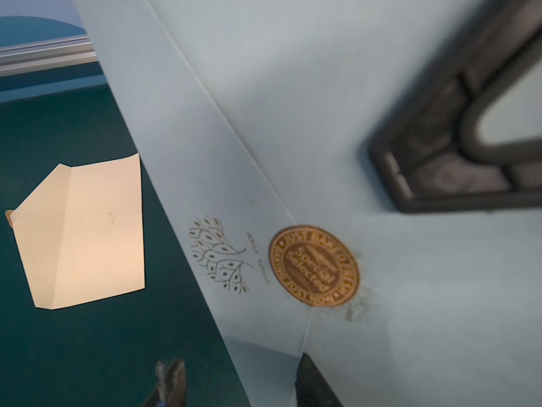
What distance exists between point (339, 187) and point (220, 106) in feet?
0.130

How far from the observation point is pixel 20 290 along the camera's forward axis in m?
0.269

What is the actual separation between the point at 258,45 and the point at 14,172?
1.628ft

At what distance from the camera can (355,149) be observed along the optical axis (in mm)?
65

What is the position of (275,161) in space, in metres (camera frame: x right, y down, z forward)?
(0.001, -0.011, 0.074)

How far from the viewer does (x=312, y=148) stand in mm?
68

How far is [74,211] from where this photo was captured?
12.95 inches

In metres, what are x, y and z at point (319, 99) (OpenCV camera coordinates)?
(0.011, -0.023, 0.063)

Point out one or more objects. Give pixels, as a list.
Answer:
- gold seal (313,265)

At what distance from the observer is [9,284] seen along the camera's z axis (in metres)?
0.272

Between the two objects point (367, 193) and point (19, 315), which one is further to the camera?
point (19, 315)

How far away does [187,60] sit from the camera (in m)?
0.072

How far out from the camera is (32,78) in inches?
16.59

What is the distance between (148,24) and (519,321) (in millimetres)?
120

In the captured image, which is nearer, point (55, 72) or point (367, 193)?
point (367, 193)

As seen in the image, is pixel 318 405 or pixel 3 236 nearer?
pixel 318 405

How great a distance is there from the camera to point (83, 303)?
0.889ft
